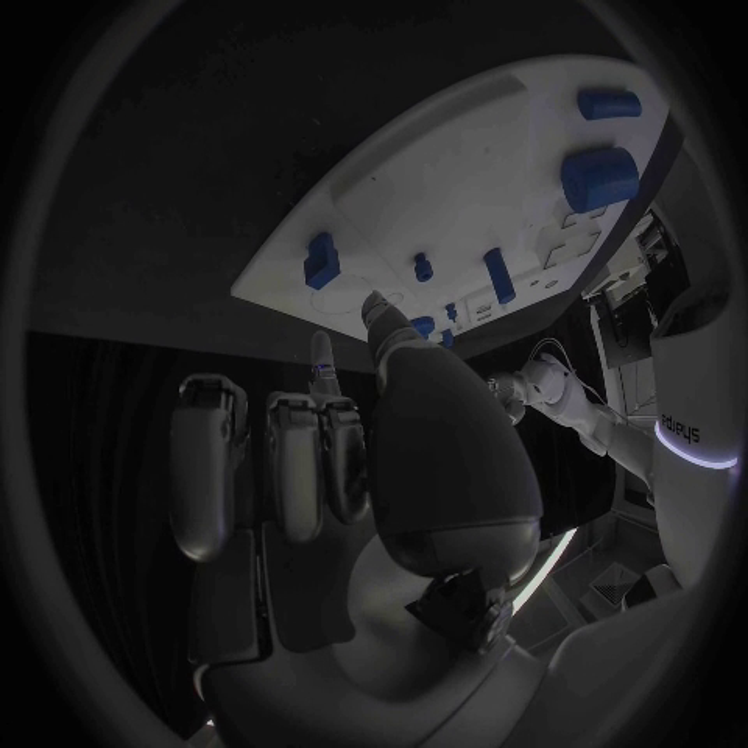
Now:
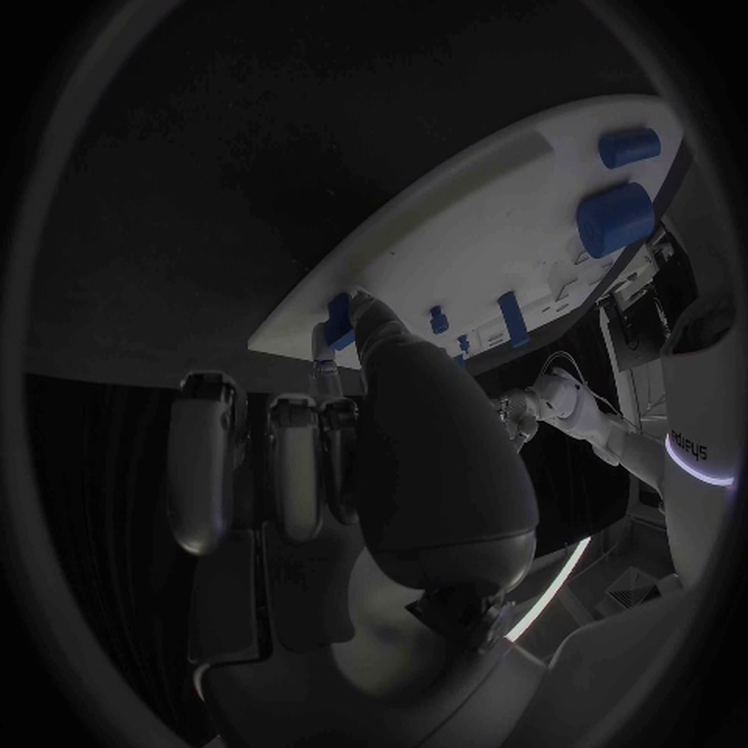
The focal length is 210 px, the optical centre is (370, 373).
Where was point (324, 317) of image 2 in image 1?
[304, 256]
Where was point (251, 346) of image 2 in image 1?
[234, 293]
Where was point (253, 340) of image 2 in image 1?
[236, 286]
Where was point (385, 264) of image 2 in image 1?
[365, 193]
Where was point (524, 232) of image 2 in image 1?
[507, 178]
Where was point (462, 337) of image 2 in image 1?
[449, 305]
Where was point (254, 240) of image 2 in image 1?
[241, 171]
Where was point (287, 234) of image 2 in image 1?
[272, 166]
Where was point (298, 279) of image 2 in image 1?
[282, 217]
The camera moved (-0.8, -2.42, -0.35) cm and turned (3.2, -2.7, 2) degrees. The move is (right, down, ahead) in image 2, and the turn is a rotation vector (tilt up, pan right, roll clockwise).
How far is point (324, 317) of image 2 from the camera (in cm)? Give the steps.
Same point in image 1: (304, 256)
Lens distortion: too large to triangulate
Depth by eye ≈ 15.6 cm
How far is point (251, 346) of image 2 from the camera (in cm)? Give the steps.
Same point in image 1: (234, 293)
Lens distortion: too large to triangulate
Depth by eye ≈ 16.3 cm
